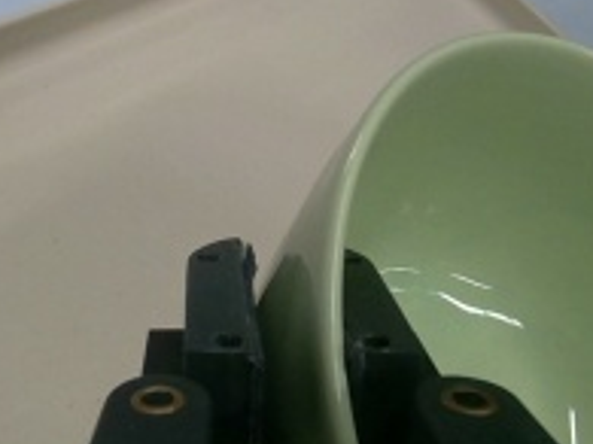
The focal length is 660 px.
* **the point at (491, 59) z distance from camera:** 10 cm
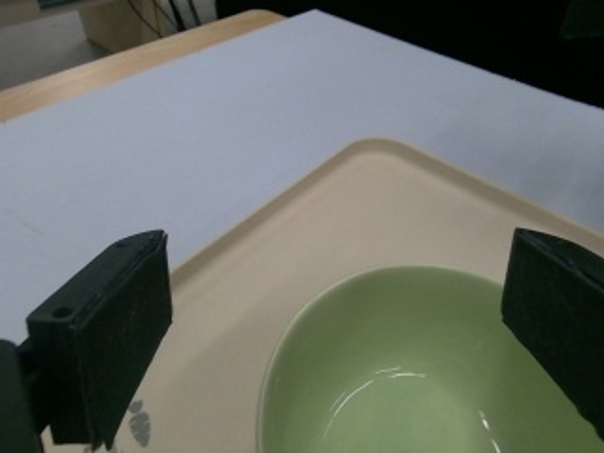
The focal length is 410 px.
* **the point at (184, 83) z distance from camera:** 38 cm
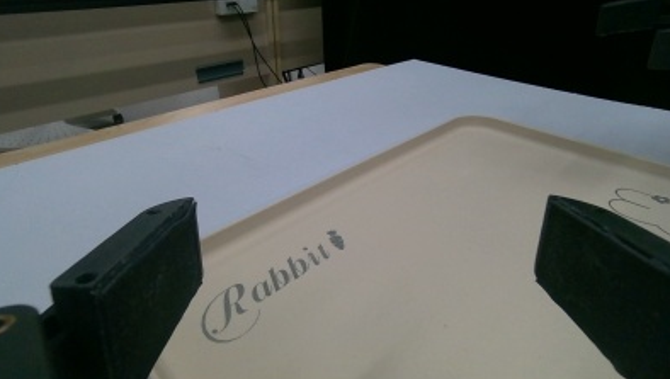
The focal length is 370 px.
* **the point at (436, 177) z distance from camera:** 31 cm
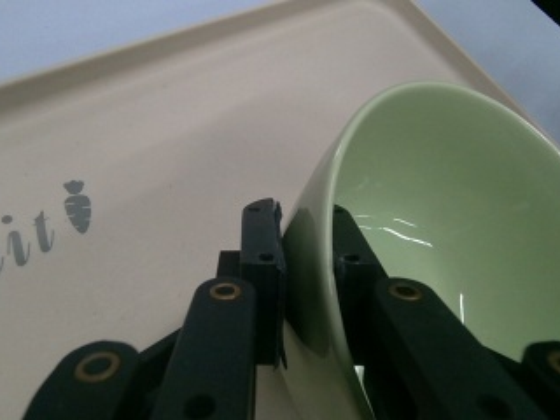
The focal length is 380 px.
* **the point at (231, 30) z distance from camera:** 19 cm
